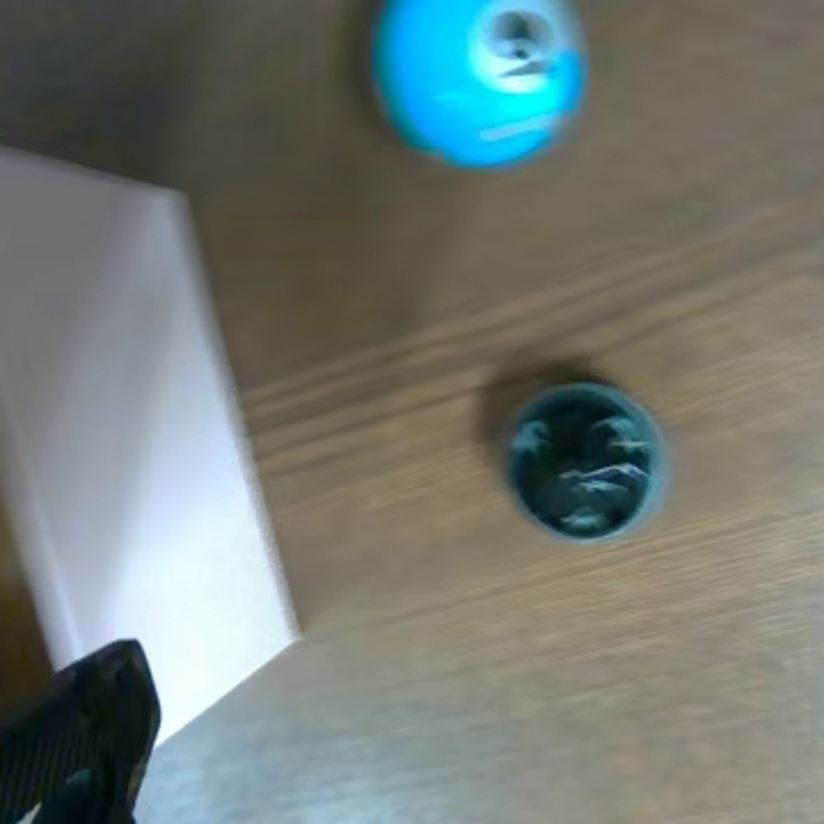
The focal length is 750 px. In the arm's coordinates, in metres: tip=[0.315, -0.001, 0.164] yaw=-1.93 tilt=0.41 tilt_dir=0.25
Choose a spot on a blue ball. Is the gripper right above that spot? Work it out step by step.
Blue ball: pixel (479, 58)
Where the gripper would land: (627, 476)
Error right in the image ≈ -0.039 m
Error up in the image ≈ 0.120 m
Image right, in the arm's axes = (cos(yaw), sin(yaw)) = (cos(-1.93), sin(-1.93)) = (-0.352, -0.936)
Image up, in the arm's axes = (-sin(yaw), cos(yaw)) = (0.936, -0.352)
Move = error right × image right + error up × image up = -0.039 × (-0.352, -0.936) + 0.120 × (0.936, -0.352) = (0.126, -0.006) m
Goal = tip + move = (0.315, -0.001) + (0.126, -0.006) = (0.441, -0.007) m
Distance to move = √(0.126² + (-0.006)²) = 0.126 m
Lined up (within 0.02 m)? 0.126 ≥ 0.02, so no
